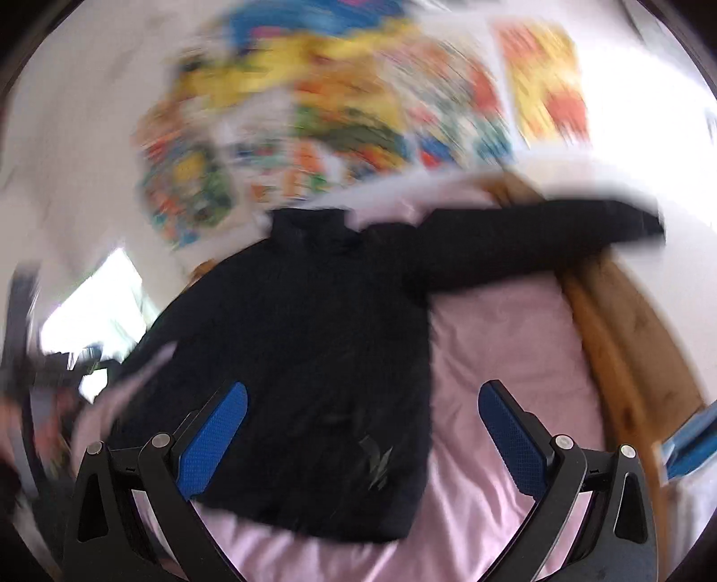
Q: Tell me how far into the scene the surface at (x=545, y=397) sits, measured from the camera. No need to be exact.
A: Somewhere near 9 in.
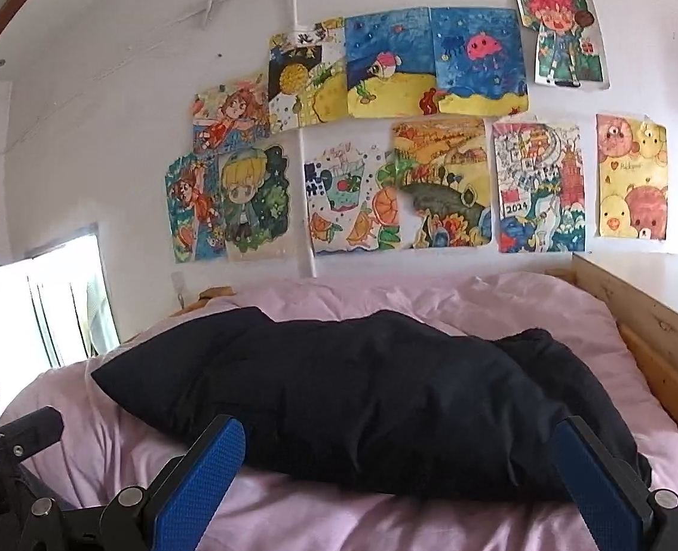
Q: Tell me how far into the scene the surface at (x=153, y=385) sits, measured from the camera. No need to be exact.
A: Somewhere near 13 in.
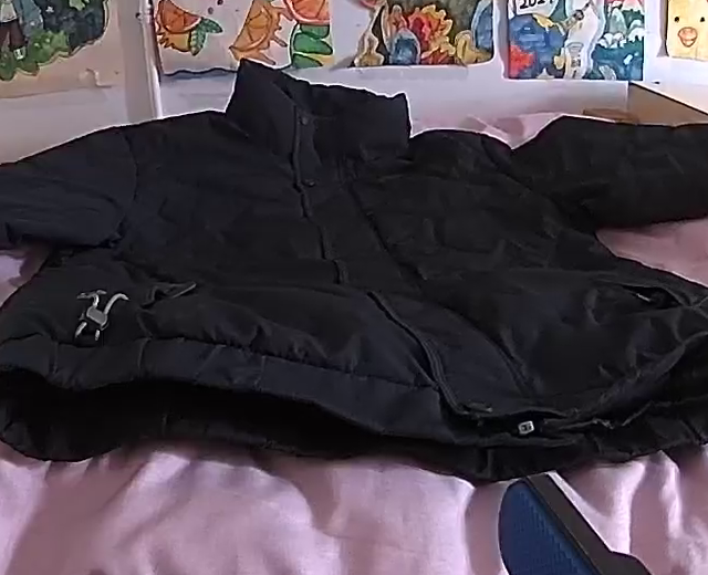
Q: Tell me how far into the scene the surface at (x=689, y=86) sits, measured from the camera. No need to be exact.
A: Somewhere near 42 in.
